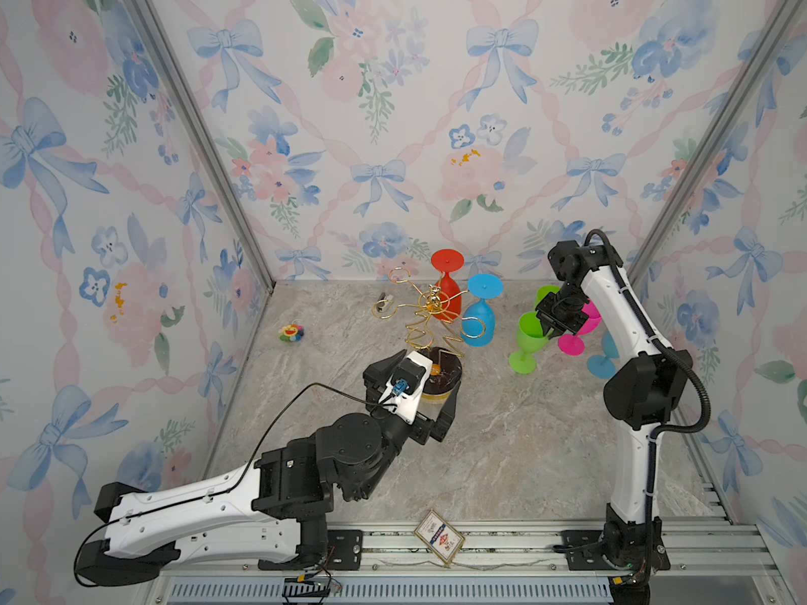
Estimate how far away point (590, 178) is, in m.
0.991
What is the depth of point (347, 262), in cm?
121.0
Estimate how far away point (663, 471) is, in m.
0.862
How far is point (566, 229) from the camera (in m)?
1.120
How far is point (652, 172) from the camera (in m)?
0.978
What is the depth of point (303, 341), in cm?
108.7
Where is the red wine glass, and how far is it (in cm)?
(446, 261), 86.0 cm
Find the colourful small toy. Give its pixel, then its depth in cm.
(291, 333), 108.9 cm
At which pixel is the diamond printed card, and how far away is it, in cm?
(433, 530), 76.5 cm
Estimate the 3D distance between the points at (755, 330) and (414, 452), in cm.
78.0
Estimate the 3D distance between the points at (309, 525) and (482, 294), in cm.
55.0
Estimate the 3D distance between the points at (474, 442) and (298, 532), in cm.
42.9
